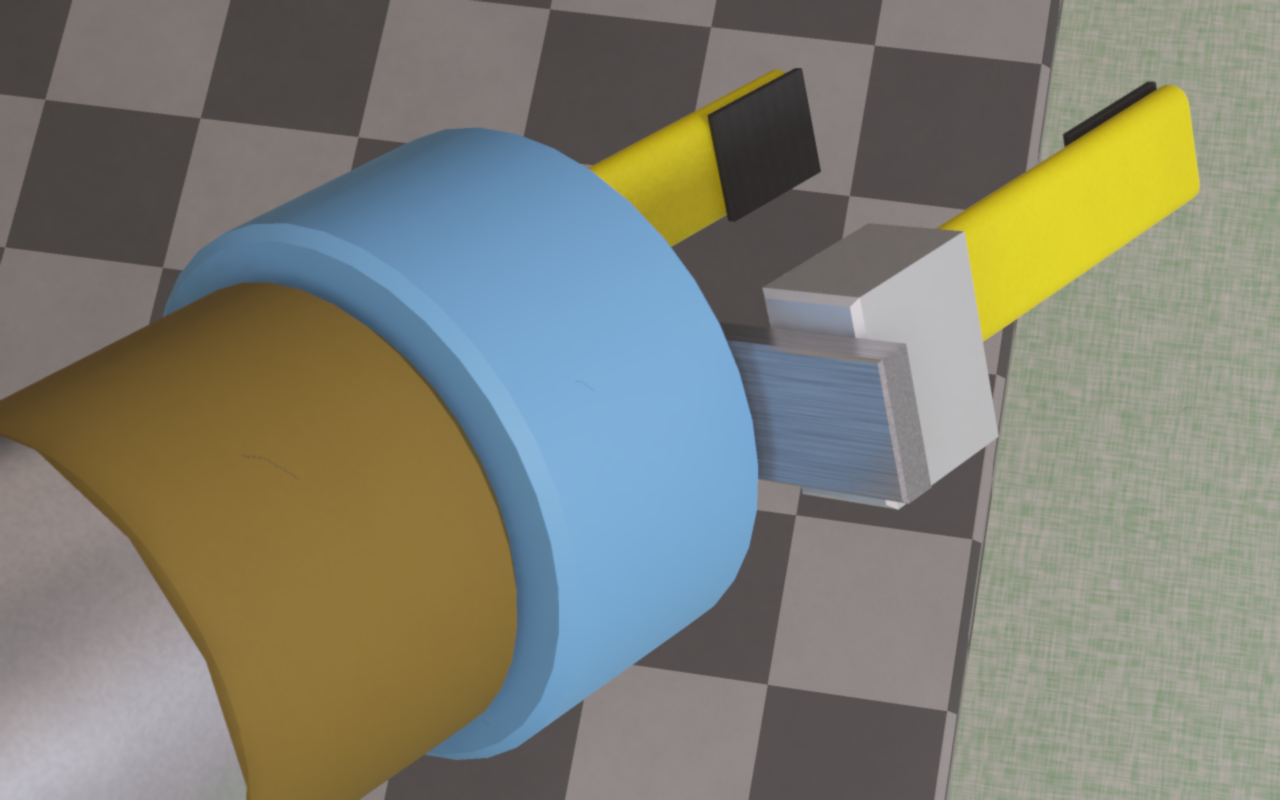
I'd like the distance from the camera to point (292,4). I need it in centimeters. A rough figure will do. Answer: 81 centimetres
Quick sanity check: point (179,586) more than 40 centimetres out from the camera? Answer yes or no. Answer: no
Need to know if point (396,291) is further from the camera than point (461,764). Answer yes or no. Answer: no
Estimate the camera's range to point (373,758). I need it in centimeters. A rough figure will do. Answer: 35 centimetres
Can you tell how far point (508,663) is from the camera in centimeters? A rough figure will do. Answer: 36 centimetres
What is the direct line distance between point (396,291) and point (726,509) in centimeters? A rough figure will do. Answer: 5 centimetres
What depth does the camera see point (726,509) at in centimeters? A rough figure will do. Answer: 38 centimetres
